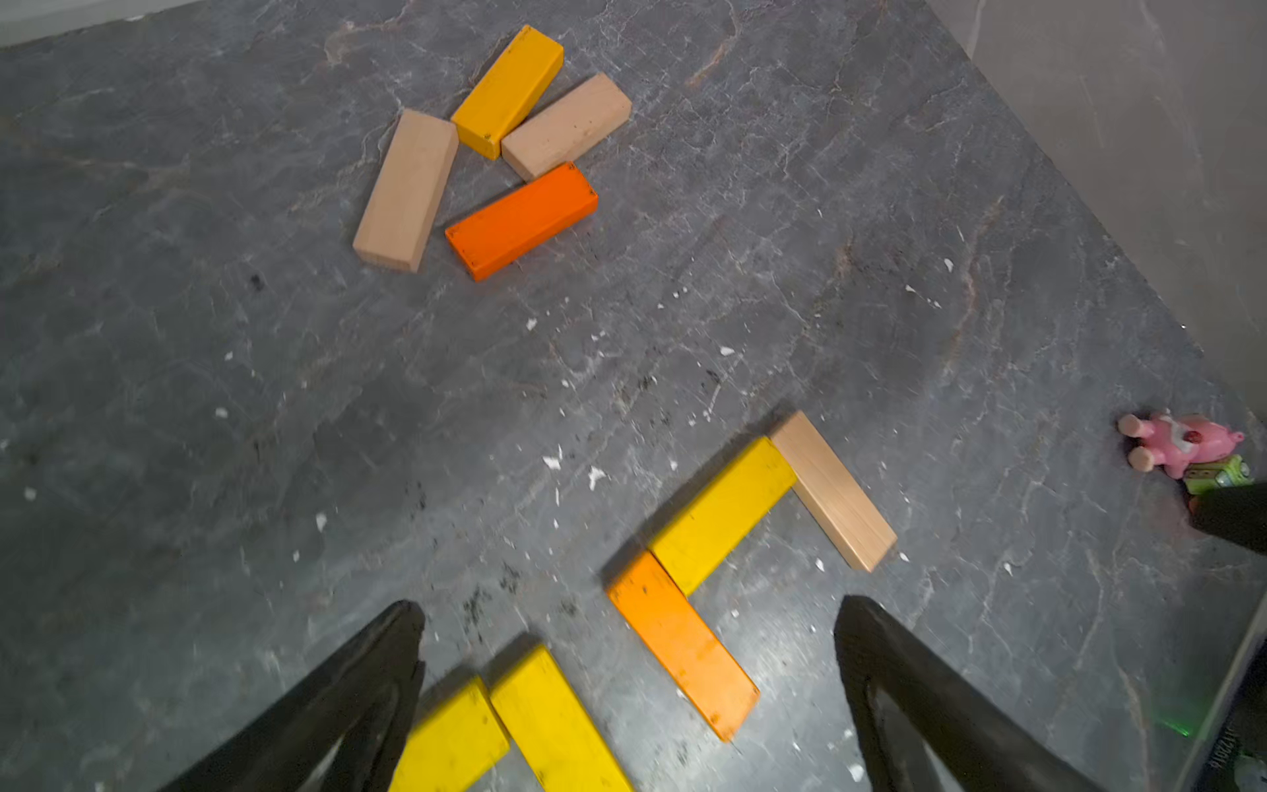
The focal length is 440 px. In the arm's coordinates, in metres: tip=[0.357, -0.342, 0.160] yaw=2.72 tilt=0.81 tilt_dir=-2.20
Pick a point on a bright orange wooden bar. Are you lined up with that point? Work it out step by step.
Bright orange wooden bar: at (522, 220)
Going straight down, the gripper lands at: (572, 574)
Offset right in the picture ≈ -0.037 m
Offset up in the picture ≈ 0.183 m
Picture right, in the arm's axes = (cos(yaw), sin(yaw)) = (cos(2.72), sin(2.72)) = (-0.912, 0.409)
Picture up, in the arm's axes = (-sin(yaw), cos(yaw)) = (-0.409, -0.912)
Move = offset right × picture right + offset up × picture up = -0.037 × (-0.912, 0.409) + 0.183 × (-0.409, -0.912) = (-0.041, -0.182) m
New position = tip + move = (0.357, -0.342) + (-0.041, -0.182) = (0.316, -0.524) m
Distance to move = √((-0.041)² + (-0.182)²) = 0.187 m
Lined up (within 0.02 m)? 0.187 ≥ 0.02, so no
